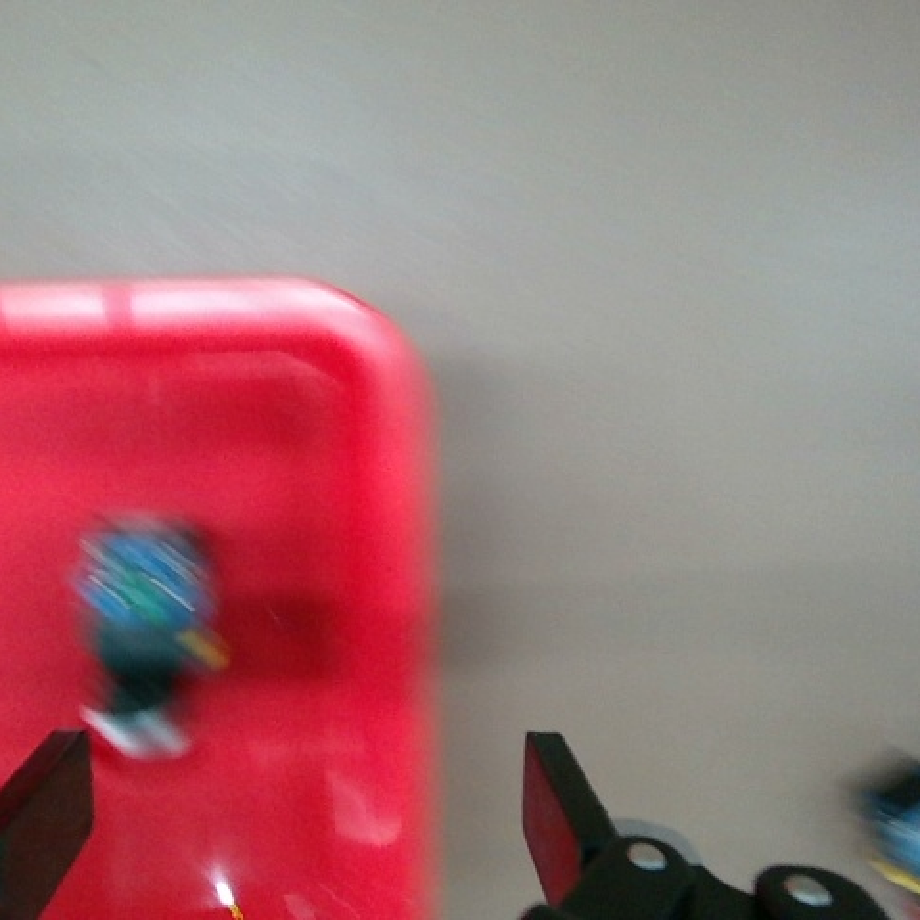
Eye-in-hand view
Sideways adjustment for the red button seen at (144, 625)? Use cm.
Left by 6 centimeters
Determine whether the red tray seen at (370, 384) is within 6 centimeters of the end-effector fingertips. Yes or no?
No
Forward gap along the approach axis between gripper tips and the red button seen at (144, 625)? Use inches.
~3 inches
